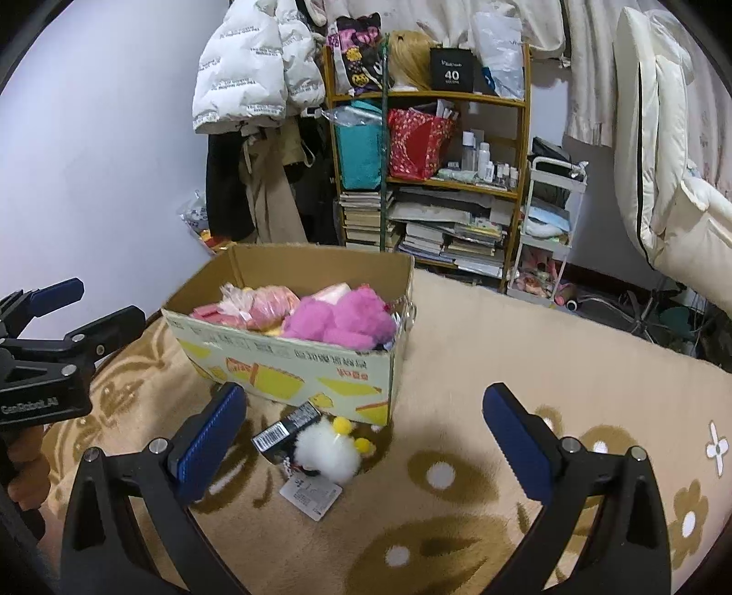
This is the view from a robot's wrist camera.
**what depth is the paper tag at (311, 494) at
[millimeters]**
Close to 212 millimeters.

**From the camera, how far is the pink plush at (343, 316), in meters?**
About 0.25 meters from the camera.

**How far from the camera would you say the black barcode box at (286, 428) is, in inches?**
9 inches or so.

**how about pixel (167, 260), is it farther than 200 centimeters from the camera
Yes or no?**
no

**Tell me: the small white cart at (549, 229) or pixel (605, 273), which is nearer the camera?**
Looks like the small white cart at (549, 229).

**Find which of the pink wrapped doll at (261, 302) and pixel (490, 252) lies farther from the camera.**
Pixel (490, 252), it's more distant.

